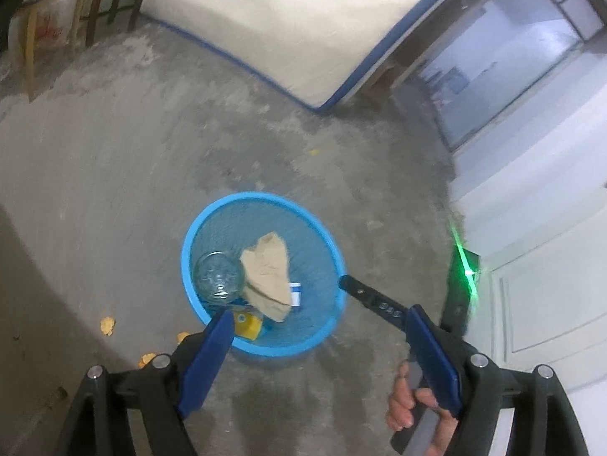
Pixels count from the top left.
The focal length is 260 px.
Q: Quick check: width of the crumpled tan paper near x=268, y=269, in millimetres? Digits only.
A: 77
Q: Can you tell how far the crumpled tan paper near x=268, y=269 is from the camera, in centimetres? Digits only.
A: 44.3
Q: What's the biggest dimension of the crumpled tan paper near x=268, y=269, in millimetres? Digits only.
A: 151
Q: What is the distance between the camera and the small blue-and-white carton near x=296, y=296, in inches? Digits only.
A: 17.1
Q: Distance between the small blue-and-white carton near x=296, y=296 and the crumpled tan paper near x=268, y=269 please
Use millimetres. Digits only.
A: 67
